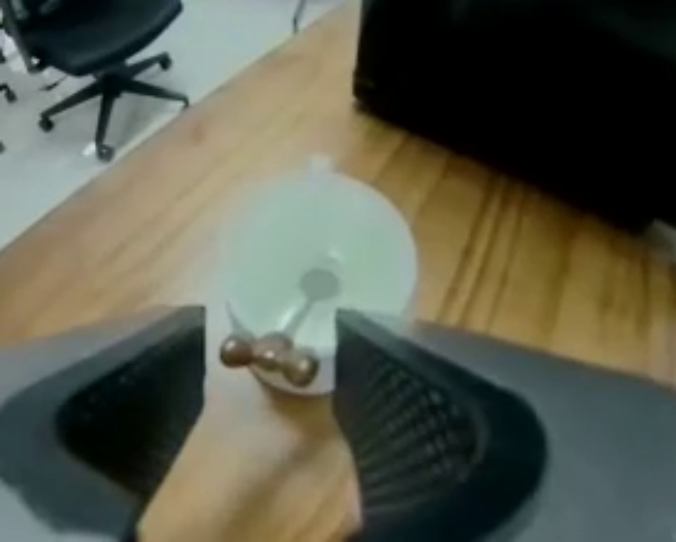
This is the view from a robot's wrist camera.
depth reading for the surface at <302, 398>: 21.2 centimeters
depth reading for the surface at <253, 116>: 30.3 centimeters
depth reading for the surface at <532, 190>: 29.2 centimeters
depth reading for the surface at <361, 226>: 15.6 centimeters
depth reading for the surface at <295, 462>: 19.8 centimeters
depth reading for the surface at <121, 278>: 22.6 centimeters
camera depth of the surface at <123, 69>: 112.7 centimeters
